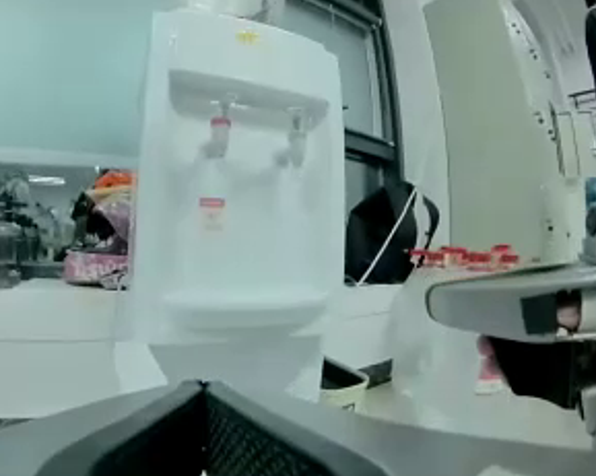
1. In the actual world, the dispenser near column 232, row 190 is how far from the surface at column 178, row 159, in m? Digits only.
0.084
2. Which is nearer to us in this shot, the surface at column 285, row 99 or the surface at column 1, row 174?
surface at column 285, row 99
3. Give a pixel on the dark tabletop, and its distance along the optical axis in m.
dark tabletop not found
